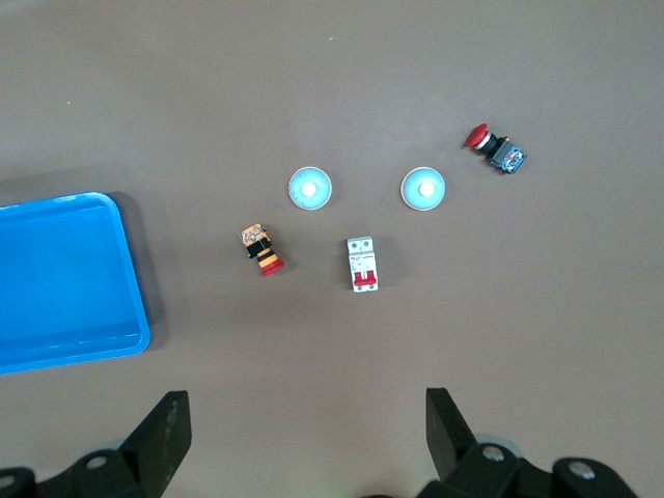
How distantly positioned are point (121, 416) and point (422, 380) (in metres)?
0.524

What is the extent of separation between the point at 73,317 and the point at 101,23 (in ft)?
1.509

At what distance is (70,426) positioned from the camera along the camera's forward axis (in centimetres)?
70.2

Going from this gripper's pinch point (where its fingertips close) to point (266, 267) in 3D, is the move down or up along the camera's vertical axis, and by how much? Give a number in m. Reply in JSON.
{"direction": "up", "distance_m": 0.035}

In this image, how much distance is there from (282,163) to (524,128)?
36.0 centimetres

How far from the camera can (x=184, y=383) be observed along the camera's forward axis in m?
0.678

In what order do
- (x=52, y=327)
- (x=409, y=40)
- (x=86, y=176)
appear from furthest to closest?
(x=52, y=327)
(x=86, y=176)
(x=409, y=40)

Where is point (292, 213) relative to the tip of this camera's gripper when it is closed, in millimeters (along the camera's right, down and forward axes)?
(-54, -117, 455)

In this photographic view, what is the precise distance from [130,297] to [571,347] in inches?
28.22

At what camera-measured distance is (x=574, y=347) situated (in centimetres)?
64.0

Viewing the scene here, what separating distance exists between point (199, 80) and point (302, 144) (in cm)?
17.8

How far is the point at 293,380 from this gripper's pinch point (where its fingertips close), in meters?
0.532

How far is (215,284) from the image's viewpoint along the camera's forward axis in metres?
0.644

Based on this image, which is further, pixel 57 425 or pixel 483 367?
pixel 57 425

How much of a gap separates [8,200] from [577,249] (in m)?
0.894

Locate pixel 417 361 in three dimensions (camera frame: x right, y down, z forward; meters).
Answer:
(0.136, 0.181, 0.655)

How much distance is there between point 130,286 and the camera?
0.629 m

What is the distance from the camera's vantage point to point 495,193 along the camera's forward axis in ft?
1.976

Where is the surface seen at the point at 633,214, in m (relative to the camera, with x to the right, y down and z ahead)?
(0.451, -0.055, 0.599)

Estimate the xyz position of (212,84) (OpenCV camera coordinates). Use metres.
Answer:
(-0.180, -0.245, 0.590)

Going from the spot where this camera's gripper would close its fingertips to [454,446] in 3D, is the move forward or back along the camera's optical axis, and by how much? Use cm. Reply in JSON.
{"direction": "back", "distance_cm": 5.0}

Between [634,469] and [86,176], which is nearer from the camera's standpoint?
[86,176]

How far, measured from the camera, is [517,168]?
1.866 feet

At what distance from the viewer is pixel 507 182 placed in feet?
1.963

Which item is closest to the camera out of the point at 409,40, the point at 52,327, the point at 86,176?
the point at 409,40

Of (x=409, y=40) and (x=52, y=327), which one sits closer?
(x=409, y=40)

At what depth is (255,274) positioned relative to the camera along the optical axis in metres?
0.639
